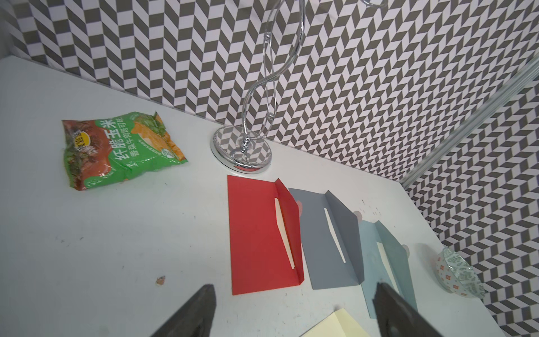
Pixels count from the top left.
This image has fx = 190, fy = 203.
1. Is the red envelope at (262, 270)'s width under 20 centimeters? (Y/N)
Y
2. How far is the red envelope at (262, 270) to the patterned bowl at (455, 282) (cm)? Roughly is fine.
47
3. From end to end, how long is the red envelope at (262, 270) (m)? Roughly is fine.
0.22
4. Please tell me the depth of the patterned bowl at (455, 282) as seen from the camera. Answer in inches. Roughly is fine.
18
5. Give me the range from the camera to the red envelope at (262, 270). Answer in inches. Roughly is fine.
12
